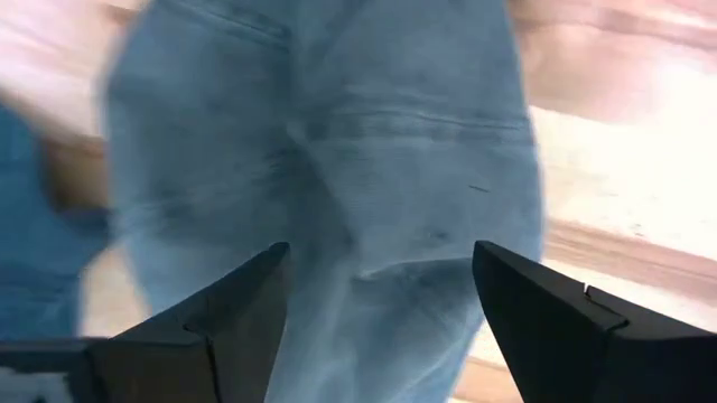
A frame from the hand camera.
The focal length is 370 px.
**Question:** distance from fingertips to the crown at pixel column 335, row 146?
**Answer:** ~6.1 cm

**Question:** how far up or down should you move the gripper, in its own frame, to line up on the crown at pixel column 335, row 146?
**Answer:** 2.3 cm up

